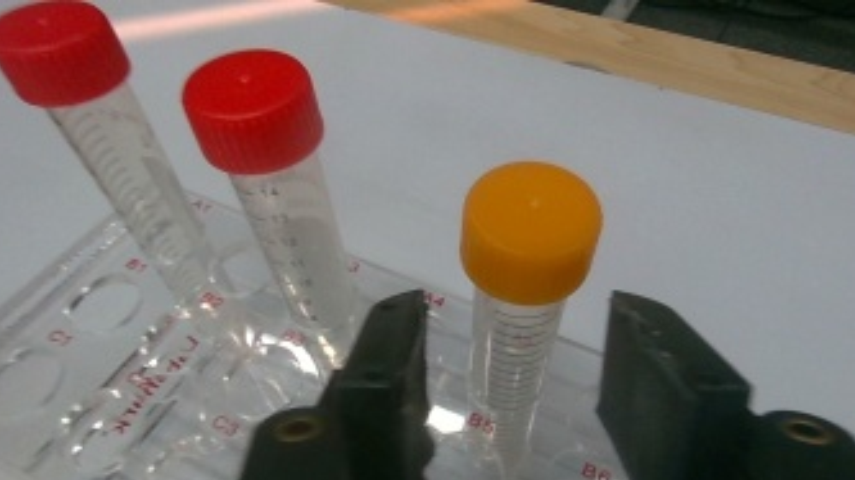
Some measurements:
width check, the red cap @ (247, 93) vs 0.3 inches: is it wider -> Yes.
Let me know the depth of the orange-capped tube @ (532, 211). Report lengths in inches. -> 3.2
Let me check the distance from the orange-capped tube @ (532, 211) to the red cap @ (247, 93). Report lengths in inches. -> 1.9
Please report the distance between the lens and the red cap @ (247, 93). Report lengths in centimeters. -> 8.8
